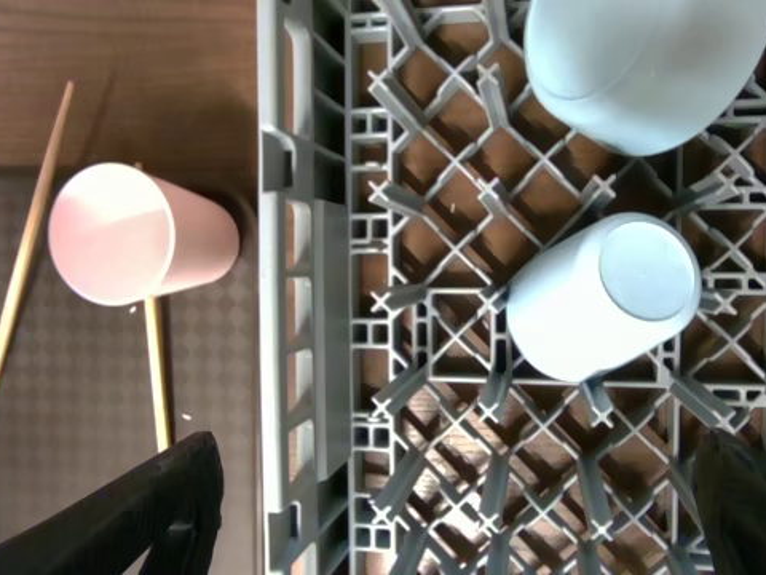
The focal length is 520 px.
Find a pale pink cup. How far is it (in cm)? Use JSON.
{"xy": [142, 238], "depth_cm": 33.2}
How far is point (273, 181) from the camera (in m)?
0.258
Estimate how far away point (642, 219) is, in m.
0.221
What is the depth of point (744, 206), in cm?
29.4
